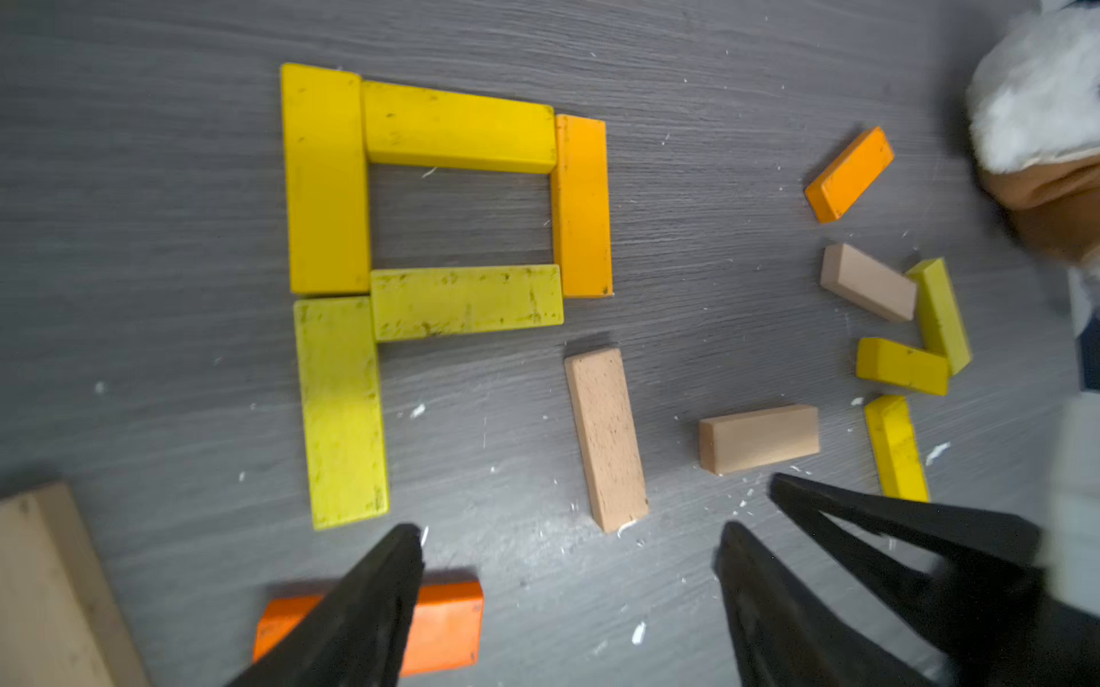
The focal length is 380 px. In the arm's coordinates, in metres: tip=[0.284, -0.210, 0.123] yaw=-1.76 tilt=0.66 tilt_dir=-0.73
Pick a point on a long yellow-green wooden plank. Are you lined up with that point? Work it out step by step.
Long yellow-green wooden plank: pixel (437, 301)
Spot straight below the gripper: (481, 454)
Gap right in the picture ≈ -0.024 m
Gap up in the picture ≈ 0.071 m
Picture right, in the arm's axes = (cos(yaw), sin(yaw)) = (cos(-1.76), sin(-1.76)) = (-0.188, -0.982)
Picture up, in the arm's axes = (-sin(yaw), cos(yaw)) = (0.982, -0.188)
Move = gap right × picture right + gap up × picture up = -0.024 × (-0.188, -0.982) + 0.071 × (0.982, -0.188) = (0.074, 0.010) m
Target = tip + move = (0.284, -0.210) + (0.074, 0.010) = (0.358, -0.200) m
Distance to move = √(0.074² + 0.010²) = 0.075 m
Lined up (within 0.02 m)? 0.075 ≥ 0.02, so no
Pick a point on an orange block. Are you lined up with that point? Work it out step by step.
Orange block: pixel (834, 192)
Spot straight below the gripper: (481, 454)
Gap right in the picture ≈ 0.250 m
Gap up in the picture ≈ 0.159 m
Picture right, in the arm's axes = (cos(yaw), sin(yaw)) = (cos(-1.76), sin(-1.76)) = (-0.188, -0.982)
Picture up, in the arm's axes = (-sin(yaw), cos(yaw)) = (0.982, -0.188)
Move = gap right × picture right + gap up × picture up = 0.250 × (-0.188, -0.982) + 0.159 × (0.982, -0.188) = (0.109, -0.275) m
Target = tip + move = (0.284, -0.210) + (0.109, -0.275) = (0.393, -0.485) m
Distance to move = √(0.109² + (-0.275)²) = 0.296 m
Lined up (within 0.02 m)? 0.296 ≥ 0.02, so no
